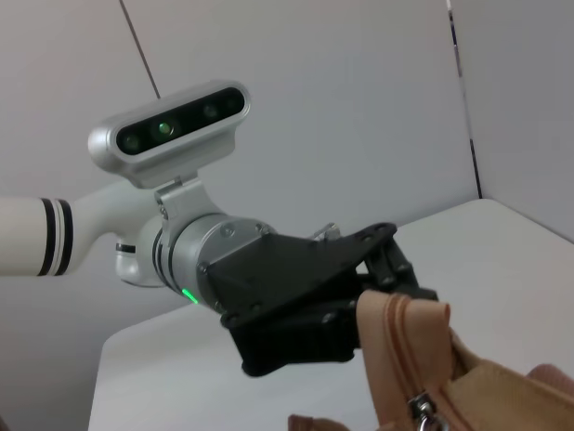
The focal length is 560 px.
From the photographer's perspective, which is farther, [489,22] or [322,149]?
[322,149]

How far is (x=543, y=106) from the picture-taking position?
0.66 m

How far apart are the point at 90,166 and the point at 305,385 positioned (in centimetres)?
39.8

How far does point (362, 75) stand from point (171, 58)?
26.1cm

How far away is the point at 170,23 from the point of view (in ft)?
2.32

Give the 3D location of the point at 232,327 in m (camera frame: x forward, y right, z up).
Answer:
(0.220, -0.021, -0.044)

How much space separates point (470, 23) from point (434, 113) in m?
0.13

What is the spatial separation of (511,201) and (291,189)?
1.031ft

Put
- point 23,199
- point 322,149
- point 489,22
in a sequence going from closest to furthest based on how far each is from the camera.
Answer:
point 23,199
point 489,22
point 322,149

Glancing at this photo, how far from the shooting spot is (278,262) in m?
0.26

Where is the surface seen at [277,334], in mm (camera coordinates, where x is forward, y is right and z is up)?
(218, -4, -46)

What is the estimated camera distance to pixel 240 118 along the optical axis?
329mm

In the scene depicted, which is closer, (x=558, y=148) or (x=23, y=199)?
(x=23, y=199)

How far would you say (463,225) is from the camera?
80.7cm

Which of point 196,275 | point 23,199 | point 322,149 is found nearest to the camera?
point 196,275

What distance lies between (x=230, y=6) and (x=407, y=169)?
34.6 centimetres

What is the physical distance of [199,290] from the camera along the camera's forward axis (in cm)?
30.0

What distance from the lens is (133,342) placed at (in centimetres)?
77.4

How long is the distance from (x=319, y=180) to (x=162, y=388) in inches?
14.21

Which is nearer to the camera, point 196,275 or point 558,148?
point 196,275

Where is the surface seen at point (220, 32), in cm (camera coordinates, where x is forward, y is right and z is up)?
(72.5, -8.5, 23.5)

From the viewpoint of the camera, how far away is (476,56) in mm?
762

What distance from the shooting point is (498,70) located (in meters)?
0.72
